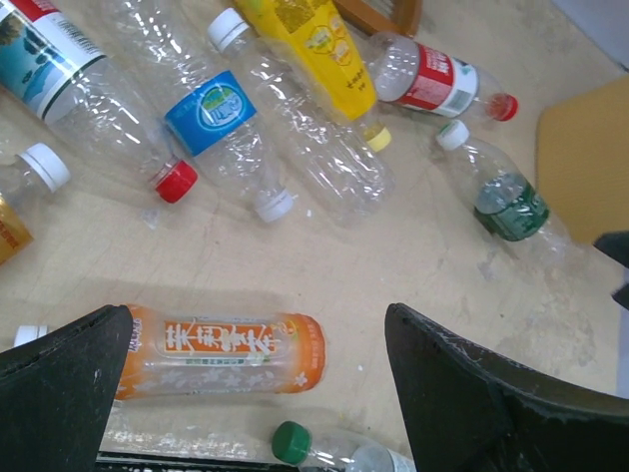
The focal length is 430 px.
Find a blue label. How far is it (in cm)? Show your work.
Position in the image: (214, 109)
Endpoints: (177, 136), (242, 91)
Size in pixels = sqrt((242 - 177)^2 + (136 - 91)^2) = 79 px
Actual size: about 6.0 cm
Depth = focal length * actual size / size in pixels = 430 * 6.0 / 79 = 32.7 cm
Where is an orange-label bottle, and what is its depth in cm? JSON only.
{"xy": [196, 354], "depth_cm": 29.2}
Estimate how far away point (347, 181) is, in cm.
37.8
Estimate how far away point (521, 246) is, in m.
0.538
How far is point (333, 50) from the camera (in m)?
0.371
